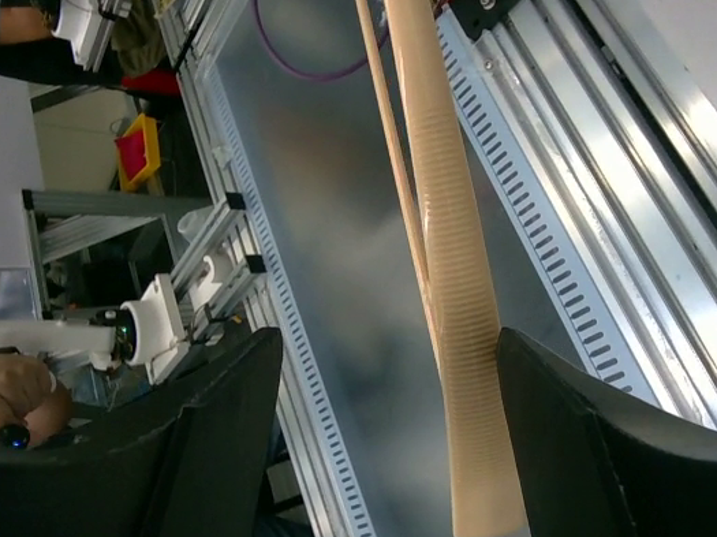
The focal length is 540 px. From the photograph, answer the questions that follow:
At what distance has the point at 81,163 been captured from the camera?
2.992 meters

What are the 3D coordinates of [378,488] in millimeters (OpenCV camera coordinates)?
(24, 253, 614)

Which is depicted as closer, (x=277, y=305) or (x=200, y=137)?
(x=277, y=305)

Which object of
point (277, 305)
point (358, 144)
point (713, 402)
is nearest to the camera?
point (713, 402)

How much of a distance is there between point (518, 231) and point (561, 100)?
11.3 centimetres

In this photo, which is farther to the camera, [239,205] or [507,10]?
[239,205]

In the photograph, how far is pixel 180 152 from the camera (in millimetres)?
2749

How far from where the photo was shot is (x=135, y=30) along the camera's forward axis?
53.79 inches

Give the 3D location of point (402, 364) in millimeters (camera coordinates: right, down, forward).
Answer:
(48, 103, 578)

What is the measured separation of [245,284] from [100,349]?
32.8cm

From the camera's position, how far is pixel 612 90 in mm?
389

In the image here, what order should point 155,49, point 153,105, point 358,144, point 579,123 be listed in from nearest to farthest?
1. point 579,123
2. point 358,144
3. point 155,49
4. point 153,105

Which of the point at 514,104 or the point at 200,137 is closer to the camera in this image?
the point at 514,104

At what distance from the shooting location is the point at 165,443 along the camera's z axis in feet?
0.248

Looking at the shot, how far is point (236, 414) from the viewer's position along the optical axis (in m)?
0.106

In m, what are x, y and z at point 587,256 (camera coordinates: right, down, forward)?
(0.181, -0.010, 0.411)

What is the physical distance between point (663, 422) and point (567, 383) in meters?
0.021

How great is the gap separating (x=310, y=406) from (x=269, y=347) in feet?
1.960

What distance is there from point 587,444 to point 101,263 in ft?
9.588

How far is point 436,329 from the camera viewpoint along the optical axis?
15.0 cm

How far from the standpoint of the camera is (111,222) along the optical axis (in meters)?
2.372

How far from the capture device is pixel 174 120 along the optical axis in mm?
2822
